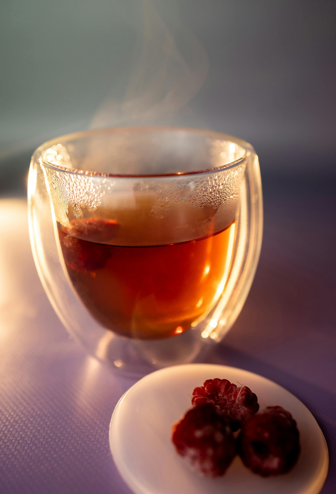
Input: What's the camera's distance to the glass base near (150, 352)?
Output: Measured from the camera, the glass base near (150, 352) is 8.3 in away.
Input: Depth estimate for the red raspberry near (204, 440), please.
Output: In camera coordinates, the red raspberry near (204, 440) has a depth of 5.8 in.
Input: dist the glass base near (150, 352) to the red raspberry near (204, 440)?
Output: Measured in 3D, the distance from the glass base near (150, 352) to the red raspberry near (204, 440) is 2.6 in.
Input: What distance separates the glass rim near (144, 129) from the double-walled glass cup near (147, 239)?
Output: Going straight from the glass rim near (144, 129) to the double-walled glass cup near (147, 239) covers 2.4 in.
Input: how far away is pixel (93, 360) from the camera in this shot
Output: Pixel (93, 360) appears at a camera distance of 8.0 in.
Input: hey which is further back, pixel (221, 144) or the double-walled glass cup near (147, 239)
Output: Comparing how far pixel (221, 144) and the double-walled glass cup near (147, 239) are from the camera, the farther is pixel (221, 144).
